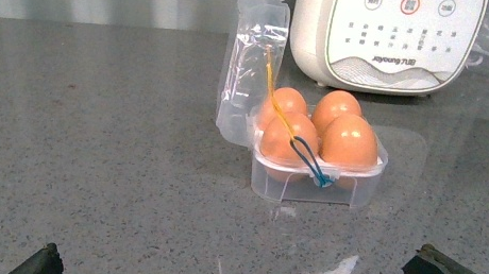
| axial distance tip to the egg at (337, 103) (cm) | 25 |
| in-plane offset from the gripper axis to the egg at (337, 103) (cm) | right by 11, down by 6 |
